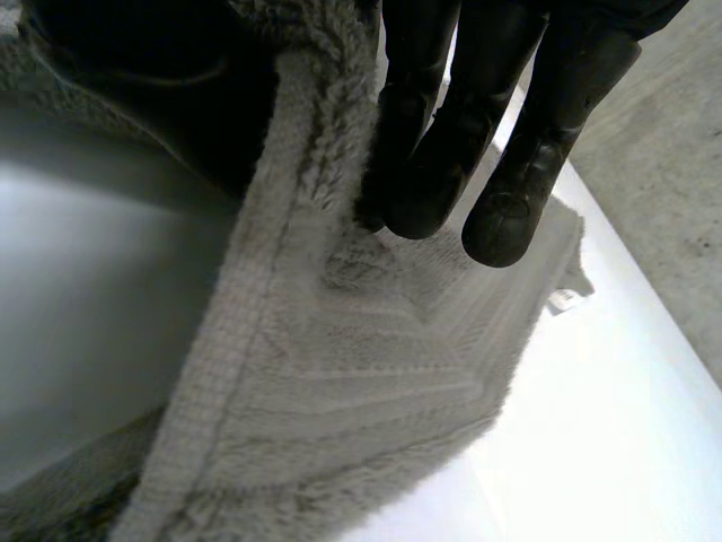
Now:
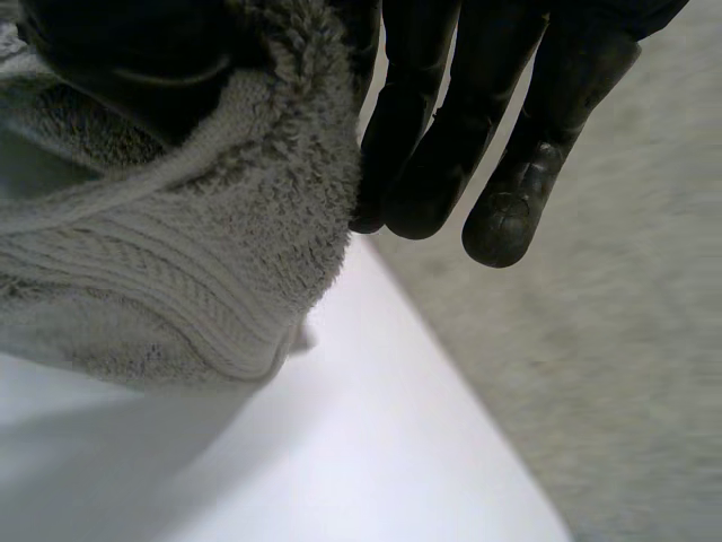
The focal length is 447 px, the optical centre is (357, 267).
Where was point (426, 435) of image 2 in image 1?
[698, 451]
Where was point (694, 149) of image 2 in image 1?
out of view
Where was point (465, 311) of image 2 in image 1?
out of view
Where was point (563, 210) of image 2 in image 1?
out of view
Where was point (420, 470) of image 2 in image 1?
[700, 495]
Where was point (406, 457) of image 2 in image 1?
[683, 475]
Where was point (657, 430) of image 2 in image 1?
out of view
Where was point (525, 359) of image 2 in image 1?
out of view
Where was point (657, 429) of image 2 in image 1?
out of view
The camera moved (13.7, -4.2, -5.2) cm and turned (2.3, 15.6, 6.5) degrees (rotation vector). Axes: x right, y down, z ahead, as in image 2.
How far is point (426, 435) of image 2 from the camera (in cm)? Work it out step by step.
In image 1: (698, 451)
Lens distortion: small
With the camera's turn undone = (698, 451) rotated by (-2.3, -15.6, -6.5) degrees = (555, 415)
Disparity in x = 555 - 426 = 129 px
Pixels from centre = 555 - 357 = 198 px
Depth = (focal length · move right - pixels from centre · move ahead) / disparity = (447 · 13.7 - 198 · (-5.2)) / 129 = (6123.9 - (-1029.6)) / 129 = 7153.5 / 129 = 55.5 cm
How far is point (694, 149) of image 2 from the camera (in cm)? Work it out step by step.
In image 1: out of view, so can't triangulate
Estimated depth ≈ 54.2 cm
